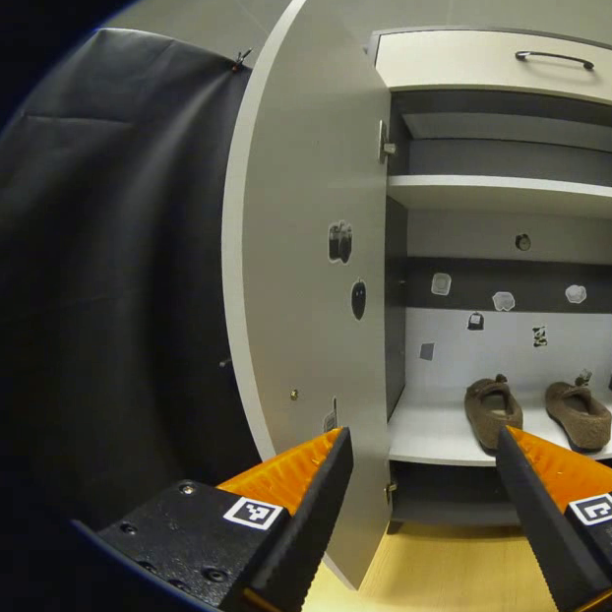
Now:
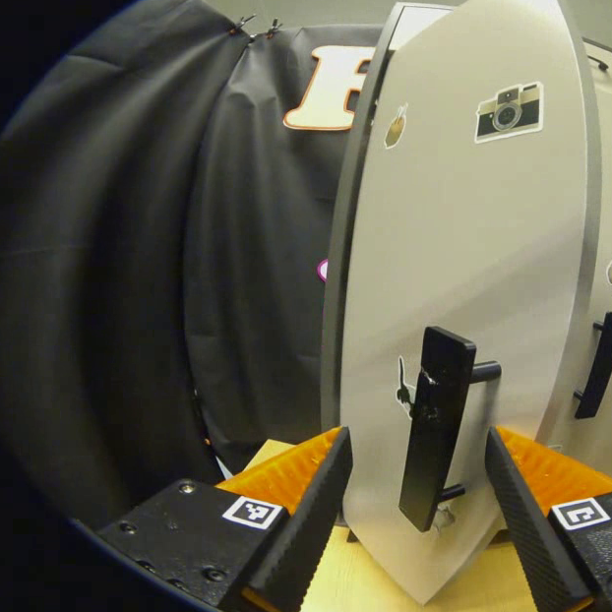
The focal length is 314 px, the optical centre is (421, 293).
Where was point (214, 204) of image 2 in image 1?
hidden
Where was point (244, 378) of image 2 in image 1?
hidden
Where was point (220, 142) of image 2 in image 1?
hidden
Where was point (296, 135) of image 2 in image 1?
hidden
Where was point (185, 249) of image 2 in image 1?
hidden
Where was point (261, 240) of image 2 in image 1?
hidden
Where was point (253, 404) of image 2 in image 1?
hidden
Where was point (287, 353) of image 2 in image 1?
hidden
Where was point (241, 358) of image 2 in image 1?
hidden
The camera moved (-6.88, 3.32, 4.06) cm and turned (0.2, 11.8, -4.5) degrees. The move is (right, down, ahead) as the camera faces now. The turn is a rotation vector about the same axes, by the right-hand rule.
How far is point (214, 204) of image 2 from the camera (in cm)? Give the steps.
In image 1: hidden, so can't triangulate
Depth: about 57.7 cm
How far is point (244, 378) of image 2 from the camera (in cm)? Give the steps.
In image 1: hidden, so can't triangulate
Depth: about 67.1 cm
